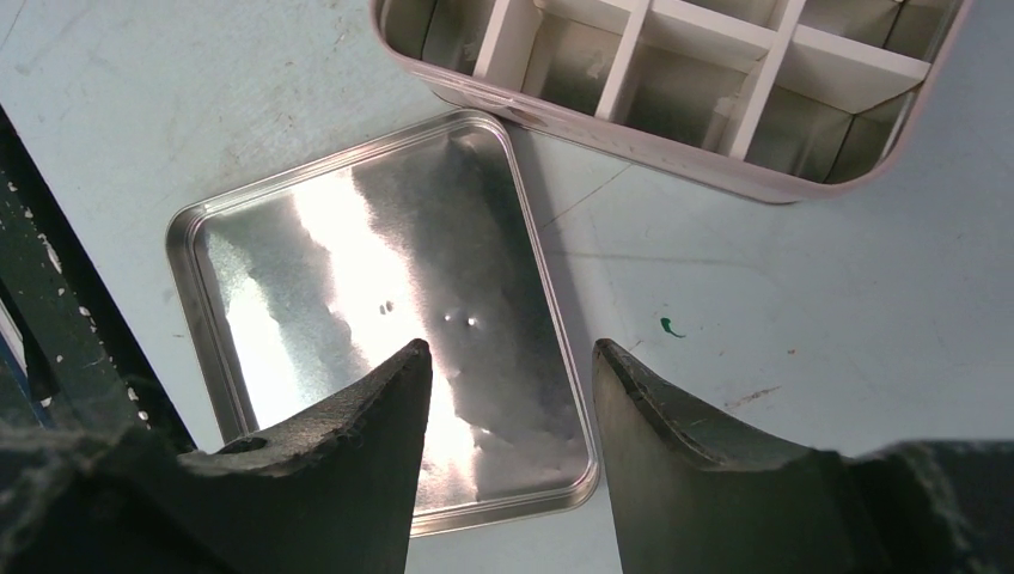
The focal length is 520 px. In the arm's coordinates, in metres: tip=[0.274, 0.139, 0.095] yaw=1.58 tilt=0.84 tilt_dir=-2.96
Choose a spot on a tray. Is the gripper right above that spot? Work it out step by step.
Tray: pixel (371, 251)
Spot straight below the gripper: (548, 315)
Error right in the image ≈ -0.087 m
Error up in the image ≈ 0.030 m
Image right, in the arm's axes = (cos(yaw), sin(yaw)) = (cos(1.58), sin(1.58)) = (-0.009, 1.000)
Image up, in the arm's axes = (-sin(yaw), cos(yaw)) = (-1.000, -0.009)
Move = error right · image right + error up · image up = -0.087 · (-0.009, 1.000) + 0.030 · (-1.000, -0.009) = (-0.029, -0.087) m
New position = tip + move = (0.274, 0.139) + (-0.029, -0.087) = (0.245, 0.052) m
Distance to move = √((-0.029)² + (-0.087)²) = 0.092 m
Lined up (within 0.02 m)? 0.092 ≥ 0.02, so no
